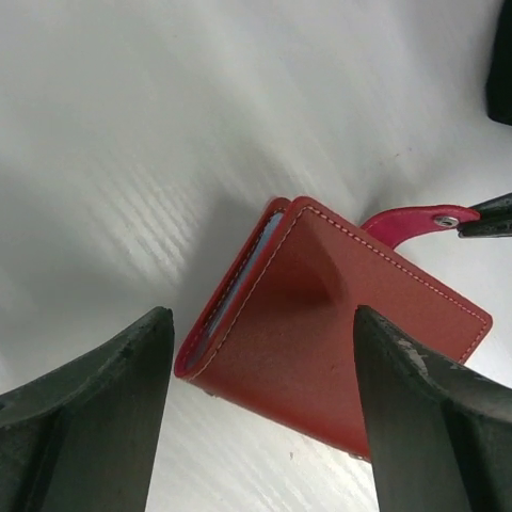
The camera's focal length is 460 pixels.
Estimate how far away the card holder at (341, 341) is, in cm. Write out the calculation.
True size ~ 9.9 cm
Opposite edges: (283, 424), (415, 207)
Size in the image = sqrt((415 - 283)**2 + (424 - 207)**2) = 254 px
Depth = focal length * true size / size in the image = 460 * 9.9 / 254 = 17.9 cm
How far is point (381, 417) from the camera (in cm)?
11.0
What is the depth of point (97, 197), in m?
0.15
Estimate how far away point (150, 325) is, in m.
0.12
